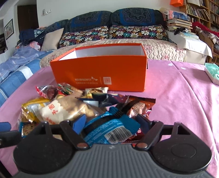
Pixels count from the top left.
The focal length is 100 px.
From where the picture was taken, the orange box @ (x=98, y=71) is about 255 mm away.
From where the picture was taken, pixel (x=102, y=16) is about 1204 mm away.
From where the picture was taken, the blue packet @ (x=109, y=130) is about 123 mm away.
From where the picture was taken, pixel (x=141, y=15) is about 1127 mm away.
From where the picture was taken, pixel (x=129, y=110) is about 142 mm away.
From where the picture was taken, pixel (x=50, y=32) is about 1292 mm away.
